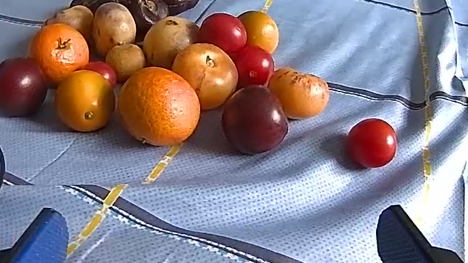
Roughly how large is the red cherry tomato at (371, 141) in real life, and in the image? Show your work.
True span ~ 2.9 cm
Opposite edges: (371, 118), (371, 167)
Span in pixels = 167 - 118 = 49 px
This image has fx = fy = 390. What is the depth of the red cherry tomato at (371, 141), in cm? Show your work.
Depth = focal length * true span / span in pixels = 390 * 2.9 / 49 = 23.1 cm
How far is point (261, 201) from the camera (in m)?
0.198
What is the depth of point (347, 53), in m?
0.317
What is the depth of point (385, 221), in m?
0.103
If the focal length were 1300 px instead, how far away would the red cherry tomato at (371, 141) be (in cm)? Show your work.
Depth = focal length * true span / span in pixels = 1300 * 2.9 / 49 = 76.9 cm
